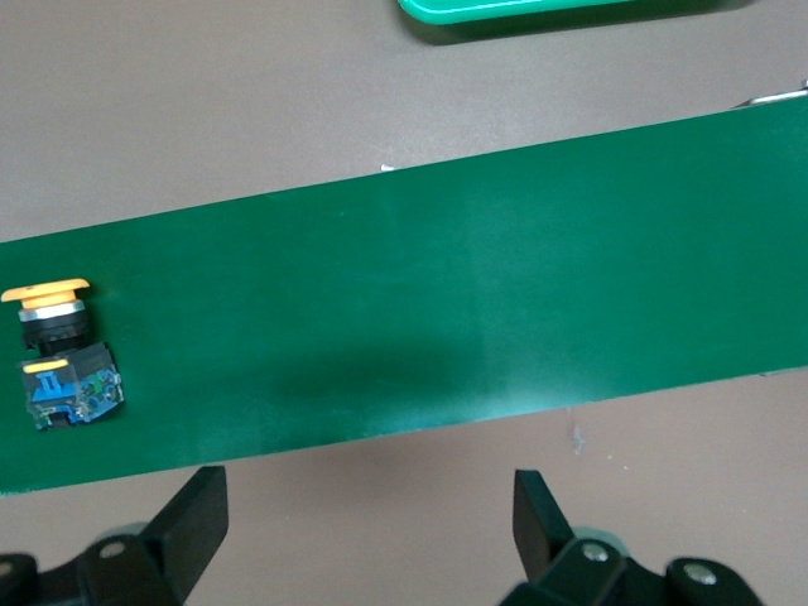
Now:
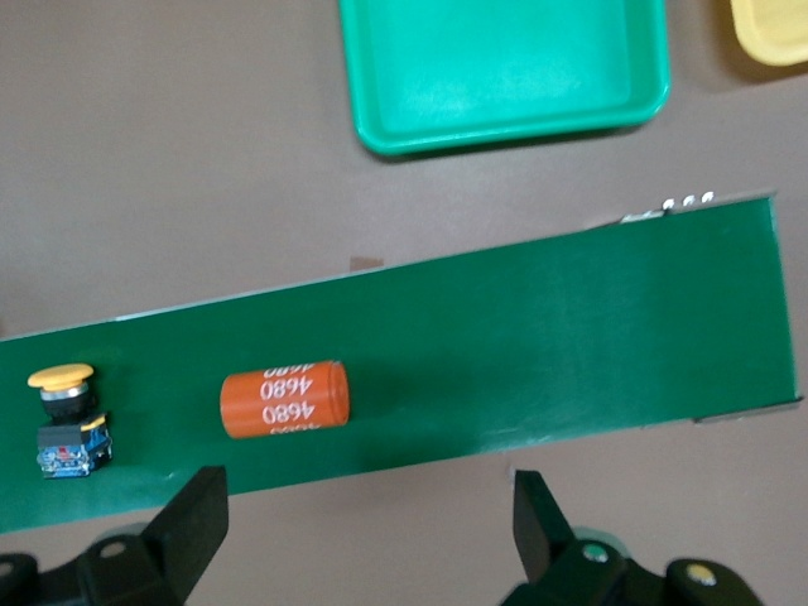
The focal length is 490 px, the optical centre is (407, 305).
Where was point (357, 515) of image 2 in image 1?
[388, 488]
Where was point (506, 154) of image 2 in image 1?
[584, 33]
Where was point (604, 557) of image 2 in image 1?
on the gripper
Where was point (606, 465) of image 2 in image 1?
[693, 426]
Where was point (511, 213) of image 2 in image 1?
[588, 110]
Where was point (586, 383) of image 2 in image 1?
[699, 315]
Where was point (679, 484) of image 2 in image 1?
[781, 449]
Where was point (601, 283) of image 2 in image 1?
[725, 183]
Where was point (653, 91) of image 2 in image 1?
out of view
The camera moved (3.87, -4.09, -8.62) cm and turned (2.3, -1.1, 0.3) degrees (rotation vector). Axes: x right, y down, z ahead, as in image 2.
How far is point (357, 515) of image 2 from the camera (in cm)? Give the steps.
Same point in image 1: (388, 488)
Lens distortion: small
Corrected for the turn = (388, 488) rotated by (-2.3, 1.1, -0.3) degrees = (398, 511)
Disparity in x = 398 - 357 = 41 px
Pixels from centre = 398 - 407 = -9 px
Depth = (focal length × move right - pixels from centre × move ahead) / disparity = (490 × 3.87 - (-9) × (-8.62)) / 41 = (1896.3 - 77.58) / 41 = 1818.72 / 41 = 44.4 cm
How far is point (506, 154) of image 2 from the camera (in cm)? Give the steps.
Same point in image 1: (584, 33)
Lens distortion: small
Corrected for the turn = (584, 33) rotated by (-2.3, 1.1, -0.3) degrees = (589, 55)
Disparity in y = 55 - 154 = -99 px
Pixels from centre = 55 - 305 = -250 px
Depth = (focal length × move down - pixels from centre × move ahead) / disparity = (490 × (-4.09) - (-250) × (-8.62)) / (-99) = (-2004.1 - 2155) / (-99) = -4159.1 / (-99) = 42.0 cm
